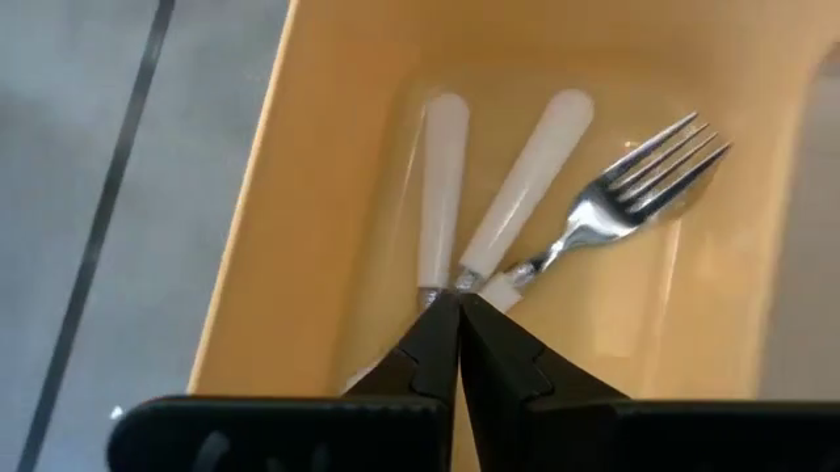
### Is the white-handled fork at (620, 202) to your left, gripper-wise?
Nope

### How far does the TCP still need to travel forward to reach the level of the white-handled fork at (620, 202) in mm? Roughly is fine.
Approx. 59 mm

